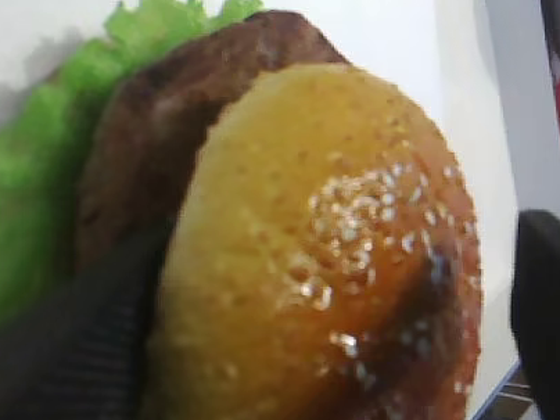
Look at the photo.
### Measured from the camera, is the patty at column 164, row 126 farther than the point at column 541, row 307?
yes

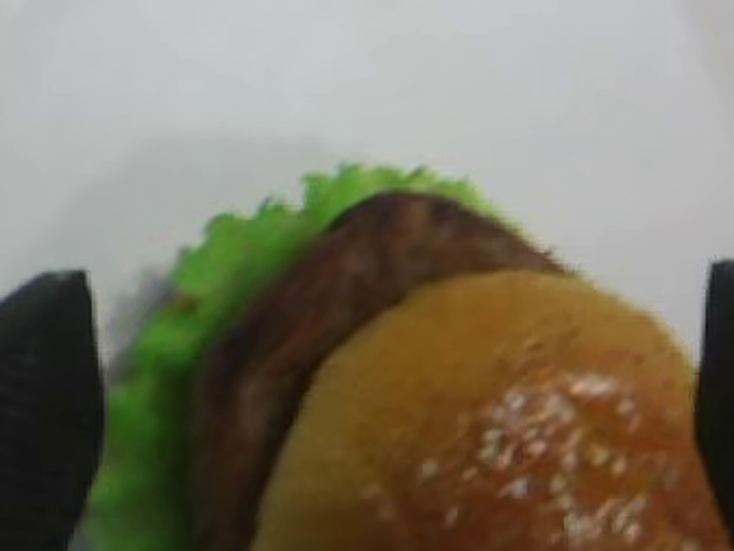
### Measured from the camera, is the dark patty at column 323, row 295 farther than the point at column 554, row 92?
no

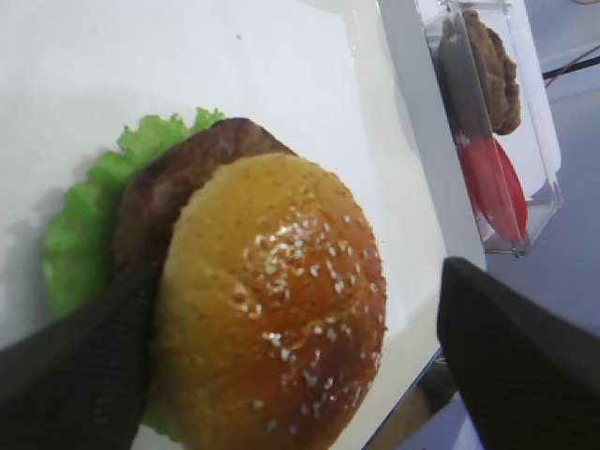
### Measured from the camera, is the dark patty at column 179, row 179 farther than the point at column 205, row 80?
no

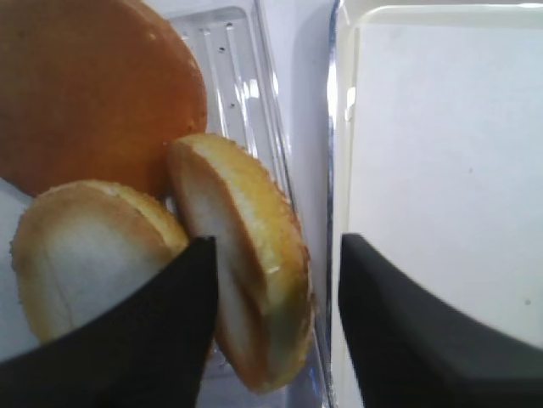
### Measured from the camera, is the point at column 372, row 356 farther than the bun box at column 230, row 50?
no

